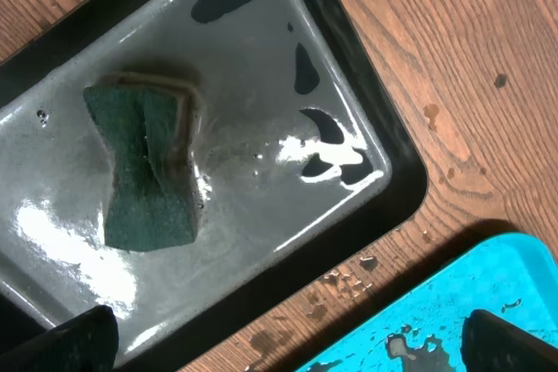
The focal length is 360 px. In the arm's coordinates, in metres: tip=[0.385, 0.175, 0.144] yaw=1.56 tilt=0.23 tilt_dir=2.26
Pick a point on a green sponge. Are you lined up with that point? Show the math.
Green sponge: pixel (147, 165)
Where the gripper would land: (249, 183)
Error right in the picture ≈ -0.055 m
Error up in the picture ≈ 0.020 m
Picture right, in the arm's axes = (cos(yaw), sin(yaw)) = (cos(1.56), sin(1.56)) = (0.011, 1.000)
Picture up, in the arm's axes = (-sin(yaw), cos(yaw)) = (-1.000, 0.011)
Move = error right × picture right + error up × picture up = -0.055 × (0.011, 1.000) + 0.020 × (-1.000, 0.011) = (-0.021, -0.055) m
Goal = tip + move = (0.385, 0.175) + (-0.021, -0.055) = (0.364, 0.120) m
Distance to move = √((-0.021)² + (-0.055)²) = 0.059 m
Lined up (within 0.02 m)? 0.059 ≥ 0.02, so no
